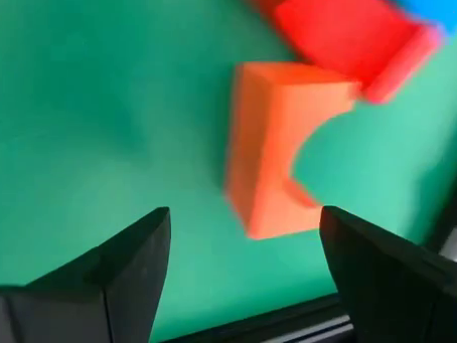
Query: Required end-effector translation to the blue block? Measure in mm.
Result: right by 69, up by 69 and forward by 29
